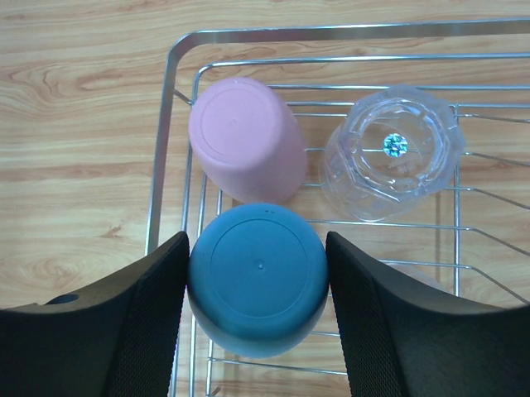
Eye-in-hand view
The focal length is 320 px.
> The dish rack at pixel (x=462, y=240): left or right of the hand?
right
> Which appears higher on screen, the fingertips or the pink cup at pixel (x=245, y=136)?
the pink cup at pixel (x=245, y=136)
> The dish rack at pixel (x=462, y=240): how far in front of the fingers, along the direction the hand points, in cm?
~6.8 cm
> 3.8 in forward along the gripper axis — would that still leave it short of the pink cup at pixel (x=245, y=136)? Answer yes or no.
no
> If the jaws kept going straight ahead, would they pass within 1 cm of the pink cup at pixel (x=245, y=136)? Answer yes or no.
no
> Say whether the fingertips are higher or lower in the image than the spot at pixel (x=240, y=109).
lower
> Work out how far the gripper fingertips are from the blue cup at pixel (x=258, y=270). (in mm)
~28 mm
